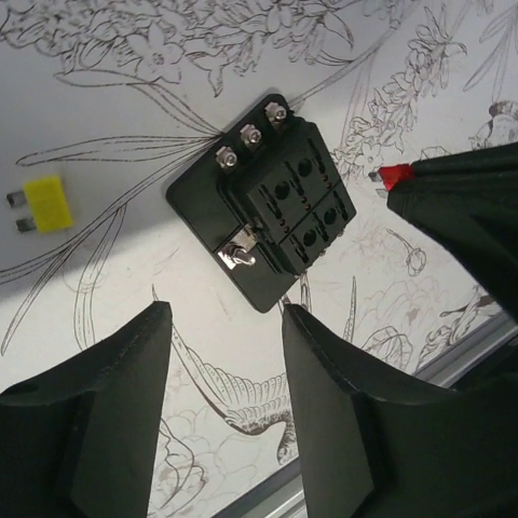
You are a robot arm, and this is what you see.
(1) If the gripper were to line up with the yellow fuse, would it shift left or right?
Solution: The yellow fuse? left.
(2) Tell me how much farther the gripper must advance to line up with the yellow fuse.
Solution: The yellow fuse: 3.2 centimetres.
